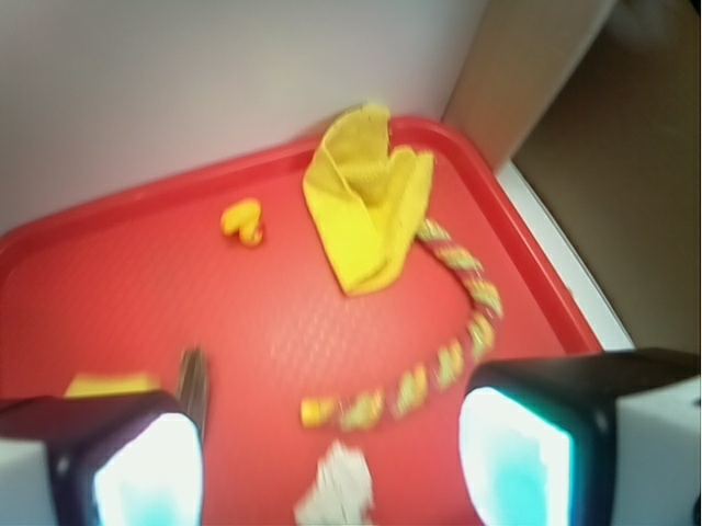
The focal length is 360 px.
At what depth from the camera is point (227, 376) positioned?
0.766 ft

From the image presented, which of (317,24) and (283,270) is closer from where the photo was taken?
(317,24)

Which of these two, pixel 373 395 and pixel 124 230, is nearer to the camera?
pixel 373 395

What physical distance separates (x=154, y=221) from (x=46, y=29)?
139mm

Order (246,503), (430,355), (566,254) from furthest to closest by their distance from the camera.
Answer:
1. (566,254)
2. (430,355)
3. (246,503)

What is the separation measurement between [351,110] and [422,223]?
0.343 ft

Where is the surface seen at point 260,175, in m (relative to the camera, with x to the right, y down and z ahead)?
(-0.058, -0.073, 0.285)

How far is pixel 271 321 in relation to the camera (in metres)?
0.25

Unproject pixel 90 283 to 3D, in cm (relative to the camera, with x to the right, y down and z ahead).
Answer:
(-17.3, 1.1, 25.0)

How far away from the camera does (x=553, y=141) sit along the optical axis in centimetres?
28.9

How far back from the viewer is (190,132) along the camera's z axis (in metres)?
0.25

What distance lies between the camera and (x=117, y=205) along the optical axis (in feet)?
0.86

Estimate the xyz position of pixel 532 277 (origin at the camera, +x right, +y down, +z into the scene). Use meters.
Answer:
(0.151, 0.007, 0.269)

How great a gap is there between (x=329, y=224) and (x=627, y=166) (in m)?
0.21

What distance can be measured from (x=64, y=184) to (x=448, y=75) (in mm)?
302

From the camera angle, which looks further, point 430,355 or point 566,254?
point 566,254

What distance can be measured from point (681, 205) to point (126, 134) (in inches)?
14.31

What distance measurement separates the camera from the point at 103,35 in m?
0.18

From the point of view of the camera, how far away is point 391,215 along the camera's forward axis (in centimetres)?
27.0

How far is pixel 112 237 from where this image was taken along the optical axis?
26.4cm

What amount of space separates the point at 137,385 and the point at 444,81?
0.32 meters

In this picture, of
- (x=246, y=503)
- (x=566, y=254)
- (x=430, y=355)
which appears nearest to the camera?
(x=246, y=503)

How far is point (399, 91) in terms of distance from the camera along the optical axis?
28.2 centimetres
